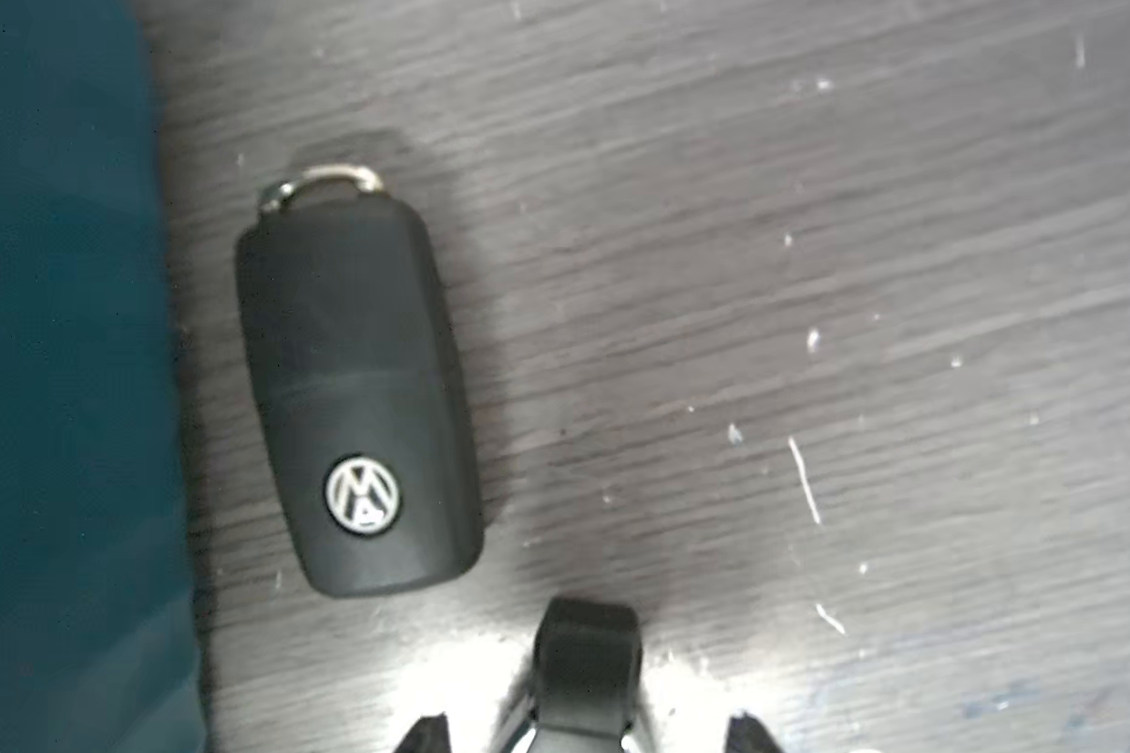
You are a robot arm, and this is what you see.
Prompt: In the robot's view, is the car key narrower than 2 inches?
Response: Yes

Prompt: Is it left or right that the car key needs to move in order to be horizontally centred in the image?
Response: Right

